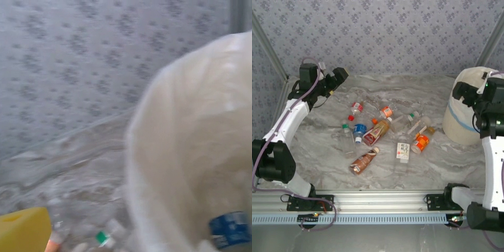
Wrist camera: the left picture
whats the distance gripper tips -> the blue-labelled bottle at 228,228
About 0.300 m.
